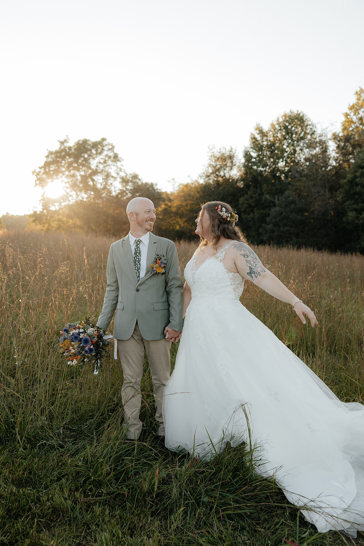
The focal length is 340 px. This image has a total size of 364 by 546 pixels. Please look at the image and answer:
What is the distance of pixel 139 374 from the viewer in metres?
3.04

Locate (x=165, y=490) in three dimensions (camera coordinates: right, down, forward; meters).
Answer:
(-0.11, 1.49, 2.32)

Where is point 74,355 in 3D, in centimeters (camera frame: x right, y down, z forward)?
(-90, 69, 285)

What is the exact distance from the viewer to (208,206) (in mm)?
3148

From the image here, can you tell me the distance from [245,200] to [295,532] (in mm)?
24030

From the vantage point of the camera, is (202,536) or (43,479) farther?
(43,479)

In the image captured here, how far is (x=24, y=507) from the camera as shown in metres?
2.13

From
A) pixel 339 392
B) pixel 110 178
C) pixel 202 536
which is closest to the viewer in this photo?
pixel 202 536

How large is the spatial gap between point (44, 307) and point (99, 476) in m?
2.46

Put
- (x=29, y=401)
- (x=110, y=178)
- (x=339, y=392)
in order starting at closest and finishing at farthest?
1. (x=29, y=401)
2. (x=339, y=392)
3. (x=110, y=178)

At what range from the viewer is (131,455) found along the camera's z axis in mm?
2701

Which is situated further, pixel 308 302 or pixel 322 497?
pixel 308 302

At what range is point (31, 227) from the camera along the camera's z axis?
103 ft

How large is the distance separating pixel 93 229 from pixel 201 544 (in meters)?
26.3

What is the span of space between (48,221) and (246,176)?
17897 mm

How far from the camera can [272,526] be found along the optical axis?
2.08m

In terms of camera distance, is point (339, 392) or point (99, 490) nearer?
point (99, 490)

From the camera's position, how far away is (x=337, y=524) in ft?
6.71

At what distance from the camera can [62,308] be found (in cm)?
406

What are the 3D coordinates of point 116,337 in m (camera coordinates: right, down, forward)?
(-0.59, 0.58, 3.03)

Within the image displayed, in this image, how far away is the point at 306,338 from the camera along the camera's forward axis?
4773mm

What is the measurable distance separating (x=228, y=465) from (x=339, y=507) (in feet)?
2.44

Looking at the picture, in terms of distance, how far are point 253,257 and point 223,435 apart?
4.71 ft
